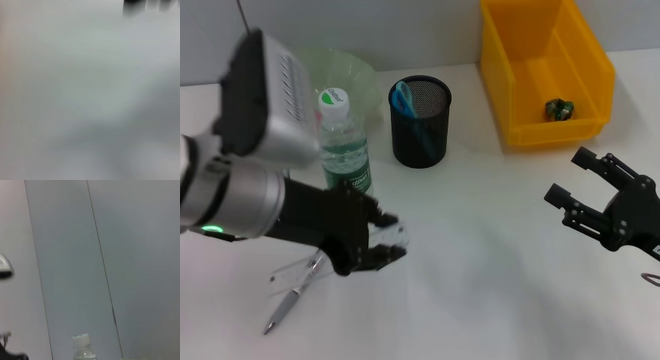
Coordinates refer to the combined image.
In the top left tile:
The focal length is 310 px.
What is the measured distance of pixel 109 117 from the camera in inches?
15.19

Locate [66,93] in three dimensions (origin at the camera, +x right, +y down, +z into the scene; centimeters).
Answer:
(-3.1, 0.4, 40.9)

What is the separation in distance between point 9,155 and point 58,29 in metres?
0.226

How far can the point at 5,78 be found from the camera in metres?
0.424

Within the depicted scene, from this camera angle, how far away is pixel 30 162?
34.5 centimetres

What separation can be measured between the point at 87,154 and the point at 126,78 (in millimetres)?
127

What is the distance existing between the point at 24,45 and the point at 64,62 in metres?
0.072

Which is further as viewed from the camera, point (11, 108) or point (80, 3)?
point (80, 3)

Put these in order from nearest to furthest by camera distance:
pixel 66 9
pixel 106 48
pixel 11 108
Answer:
pixel 11 108
pixel 106 48
pixel 66 9

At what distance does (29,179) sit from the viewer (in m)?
0.333

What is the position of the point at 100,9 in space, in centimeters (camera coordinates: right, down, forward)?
(1.8, -13.6, 52.3)

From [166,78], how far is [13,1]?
11.66 inches

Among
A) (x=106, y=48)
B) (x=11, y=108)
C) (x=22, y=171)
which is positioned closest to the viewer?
(x=22, y=171)

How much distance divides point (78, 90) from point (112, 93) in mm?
44

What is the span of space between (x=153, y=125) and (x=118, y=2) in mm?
248

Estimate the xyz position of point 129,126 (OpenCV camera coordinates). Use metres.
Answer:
(0.047, 0.044, 0.378)

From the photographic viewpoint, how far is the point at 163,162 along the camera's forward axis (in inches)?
13.79

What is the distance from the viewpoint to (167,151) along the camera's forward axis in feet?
1.177

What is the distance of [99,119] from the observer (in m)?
0.384

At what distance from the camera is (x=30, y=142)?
0.361 m

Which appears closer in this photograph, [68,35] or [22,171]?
[22,171]

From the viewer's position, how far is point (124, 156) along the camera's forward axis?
354 mm
